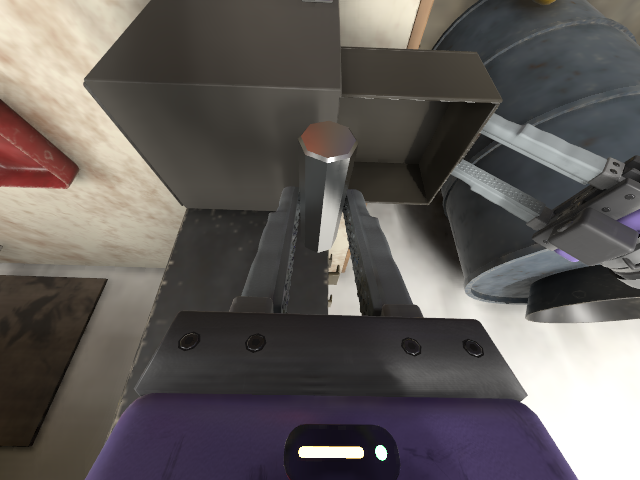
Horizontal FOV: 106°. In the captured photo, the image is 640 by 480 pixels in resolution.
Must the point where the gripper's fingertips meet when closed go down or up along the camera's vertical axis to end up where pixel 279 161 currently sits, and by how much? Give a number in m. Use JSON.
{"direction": "up", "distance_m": 0.040}

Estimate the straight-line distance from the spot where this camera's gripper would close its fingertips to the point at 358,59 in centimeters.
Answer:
11.9

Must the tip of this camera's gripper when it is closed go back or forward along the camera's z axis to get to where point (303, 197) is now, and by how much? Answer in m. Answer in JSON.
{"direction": "back", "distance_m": 0.020}

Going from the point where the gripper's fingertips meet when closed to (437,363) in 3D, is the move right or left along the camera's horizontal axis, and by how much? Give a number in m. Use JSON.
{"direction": "right", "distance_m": 0.025}

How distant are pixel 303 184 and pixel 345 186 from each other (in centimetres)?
2.4

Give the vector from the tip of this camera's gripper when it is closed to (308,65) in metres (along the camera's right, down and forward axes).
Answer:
(-0.009, -0.093, 0.001)

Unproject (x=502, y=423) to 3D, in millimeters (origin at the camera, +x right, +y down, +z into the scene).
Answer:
(34, 34, 45)

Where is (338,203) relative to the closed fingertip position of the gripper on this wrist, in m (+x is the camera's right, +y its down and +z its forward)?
(0.010, 0.006, -0.022)

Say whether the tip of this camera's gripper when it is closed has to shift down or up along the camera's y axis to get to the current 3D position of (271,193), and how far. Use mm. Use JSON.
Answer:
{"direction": "up", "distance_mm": 20}

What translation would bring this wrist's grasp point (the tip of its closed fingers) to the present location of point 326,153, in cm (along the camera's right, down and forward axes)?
(0.2, -1.2, -5.3)

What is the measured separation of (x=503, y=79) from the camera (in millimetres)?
660

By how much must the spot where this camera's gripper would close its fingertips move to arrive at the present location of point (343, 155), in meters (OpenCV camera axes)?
(0.010, -0.011, -0.053)

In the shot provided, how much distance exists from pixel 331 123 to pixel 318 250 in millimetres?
98

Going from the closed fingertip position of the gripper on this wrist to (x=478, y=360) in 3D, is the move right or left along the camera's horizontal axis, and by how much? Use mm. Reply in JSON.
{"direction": "right", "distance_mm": 35}

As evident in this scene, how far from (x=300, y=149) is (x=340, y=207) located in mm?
47

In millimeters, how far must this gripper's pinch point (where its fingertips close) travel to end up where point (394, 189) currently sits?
149

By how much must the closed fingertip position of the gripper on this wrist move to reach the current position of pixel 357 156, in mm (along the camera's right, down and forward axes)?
(45, -75, 131)

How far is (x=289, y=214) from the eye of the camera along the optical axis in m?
0.129

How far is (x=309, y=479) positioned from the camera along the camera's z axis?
0.037 meters

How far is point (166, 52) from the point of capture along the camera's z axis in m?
0.171
